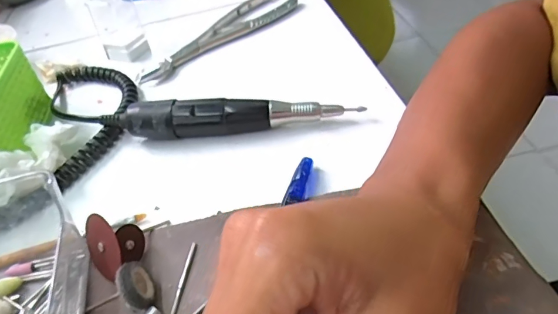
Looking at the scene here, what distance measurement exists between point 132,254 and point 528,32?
11.22 inches

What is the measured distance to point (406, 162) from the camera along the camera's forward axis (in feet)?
0.653

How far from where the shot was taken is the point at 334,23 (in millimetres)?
446

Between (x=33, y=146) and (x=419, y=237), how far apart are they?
0.273m

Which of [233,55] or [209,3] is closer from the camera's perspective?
[233,55]

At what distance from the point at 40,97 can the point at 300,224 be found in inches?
12.60

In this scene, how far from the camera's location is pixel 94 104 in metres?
0.380

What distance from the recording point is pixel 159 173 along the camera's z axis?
1.018 feet

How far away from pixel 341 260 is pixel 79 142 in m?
0.284

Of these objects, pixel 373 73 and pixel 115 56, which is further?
pixel 115 56

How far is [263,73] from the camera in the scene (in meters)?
0.440

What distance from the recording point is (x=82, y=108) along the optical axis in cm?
37.9

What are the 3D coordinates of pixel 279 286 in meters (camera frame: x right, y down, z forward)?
(0.000, 0.036, 0.121)

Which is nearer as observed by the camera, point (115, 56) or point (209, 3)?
point (115, 56)

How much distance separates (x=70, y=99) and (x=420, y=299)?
362mm

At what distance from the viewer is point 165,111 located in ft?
1.030

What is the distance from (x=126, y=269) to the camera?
0.213 meters

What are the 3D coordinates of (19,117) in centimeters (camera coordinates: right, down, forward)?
(-19.7, -3.0, 31.5)

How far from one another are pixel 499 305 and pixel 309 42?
0.328 metres

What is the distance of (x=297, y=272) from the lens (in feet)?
0.407

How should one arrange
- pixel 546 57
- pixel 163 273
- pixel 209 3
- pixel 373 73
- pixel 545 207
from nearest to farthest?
pixel 163 273
pixel 546 57
pixel 373 73
pixel 209 3
pixel 545 207

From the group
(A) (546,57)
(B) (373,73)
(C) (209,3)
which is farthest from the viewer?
(C) (209,3)

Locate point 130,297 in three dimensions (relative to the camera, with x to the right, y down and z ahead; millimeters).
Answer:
(-73, 69, 207)
